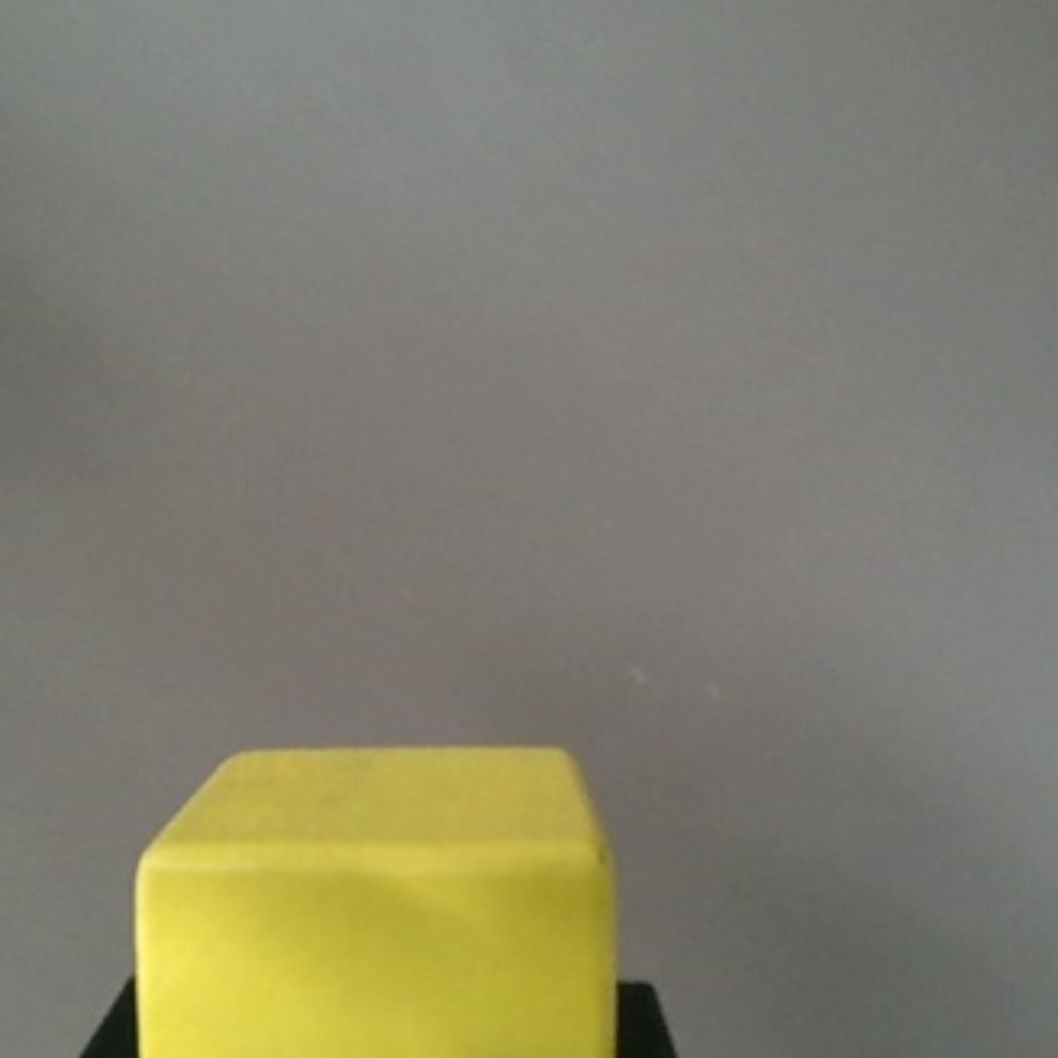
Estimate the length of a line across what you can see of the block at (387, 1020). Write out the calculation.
Real span ≈ 5.0 cm
Endpoints: (140, 1024), (614, 1018)
Apparent span = √((614 - 140)² + (1024 - 1018)²) = 474 px
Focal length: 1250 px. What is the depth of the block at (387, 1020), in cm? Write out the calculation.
Depth = focal length · real span / apparent span = 1250 · 5.0 / 474 = 13.2 cm
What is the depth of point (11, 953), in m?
0.496
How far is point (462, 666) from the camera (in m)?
0.450
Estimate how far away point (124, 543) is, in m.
0.455
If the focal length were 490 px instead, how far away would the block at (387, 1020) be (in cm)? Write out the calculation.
Depth = focal length · real span / apparent span = 490 · 5.0 / 474 = 5.2 cm
